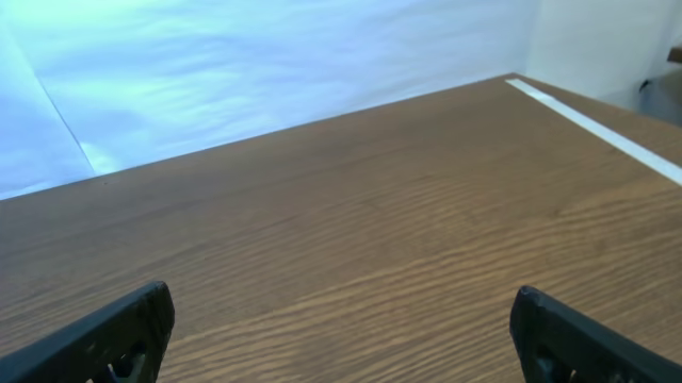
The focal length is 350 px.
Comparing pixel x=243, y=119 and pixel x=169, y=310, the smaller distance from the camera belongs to pixel x=169, y=310.
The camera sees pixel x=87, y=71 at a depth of 49.4 cm.
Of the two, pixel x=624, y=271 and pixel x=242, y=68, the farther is pixel x=242, y=68.
